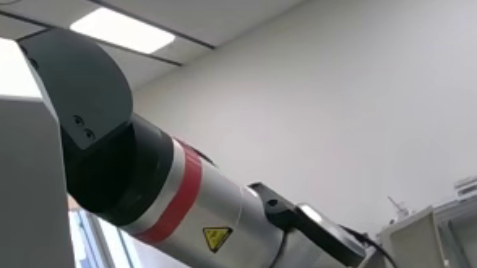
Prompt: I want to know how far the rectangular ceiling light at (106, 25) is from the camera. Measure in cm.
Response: 467.8 centimeters

